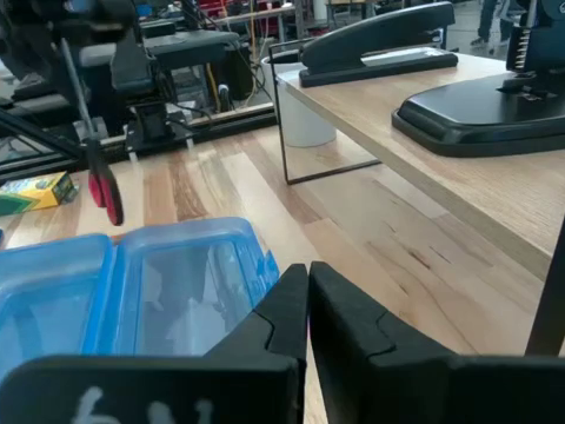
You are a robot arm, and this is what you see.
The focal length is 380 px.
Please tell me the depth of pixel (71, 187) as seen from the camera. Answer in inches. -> Depth: 24.0 inches.
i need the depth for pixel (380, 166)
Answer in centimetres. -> Roughly 54.9 centimetres from the viewpoint.
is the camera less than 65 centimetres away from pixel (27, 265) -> yes
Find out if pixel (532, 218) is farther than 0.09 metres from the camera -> yes
